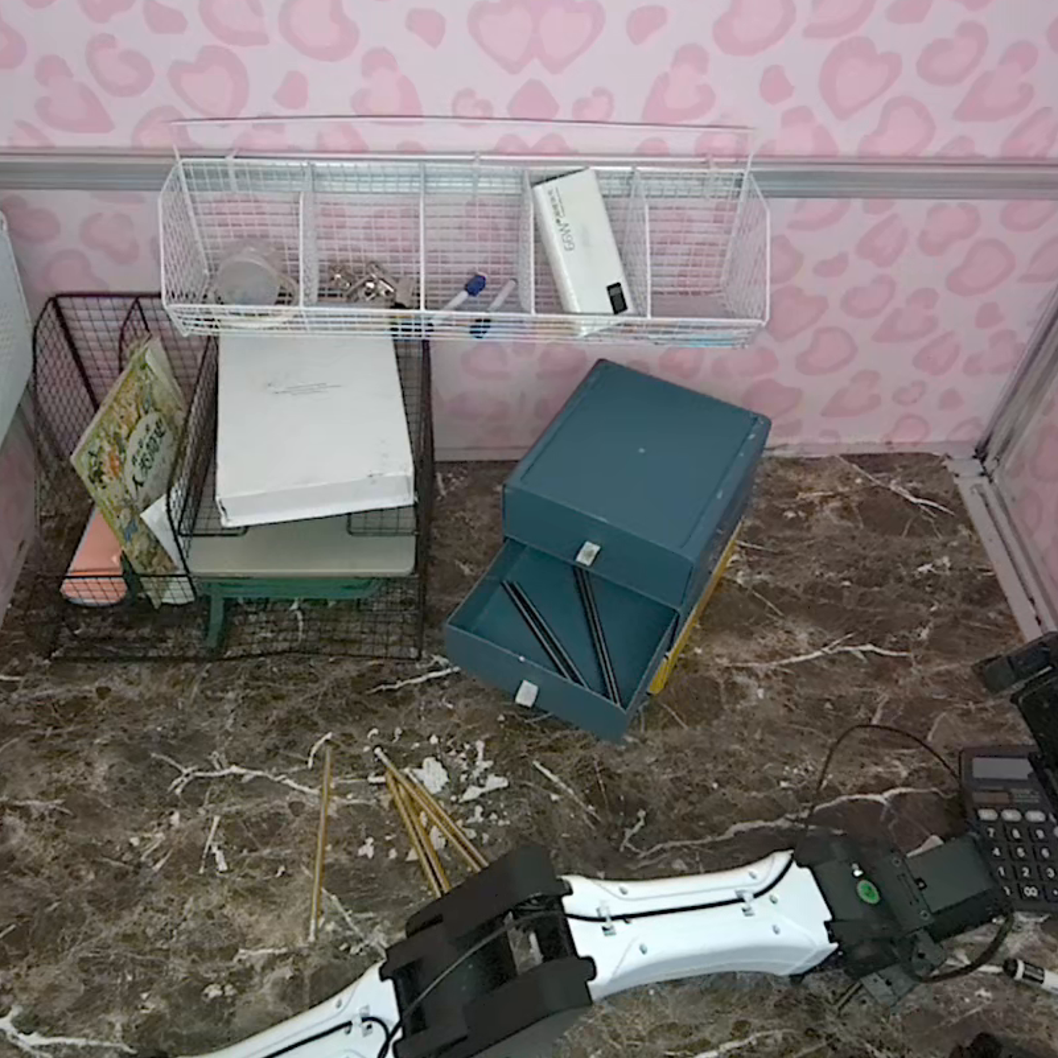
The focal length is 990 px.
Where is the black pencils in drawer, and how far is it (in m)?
(552, 650), 0.951 m
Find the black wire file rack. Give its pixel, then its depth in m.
(198, 494), 0.949 m
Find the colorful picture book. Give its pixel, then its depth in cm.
(126, 458), 100.0 cm
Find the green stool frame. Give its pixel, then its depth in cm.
(215, 591), 97.7 cm
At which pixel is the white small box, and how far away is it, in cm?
(572, 206), 92.6 cm
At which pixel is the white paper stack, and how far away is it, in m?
(305, 431), 0.904 m
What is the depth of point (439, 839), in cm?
91.8
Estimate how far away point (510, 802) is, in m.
0.944
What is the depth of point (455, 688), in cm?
102.4
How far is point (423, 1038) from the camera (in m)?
0.568
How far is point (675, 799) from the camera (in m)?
0.940
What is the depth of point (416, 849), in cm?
91.1
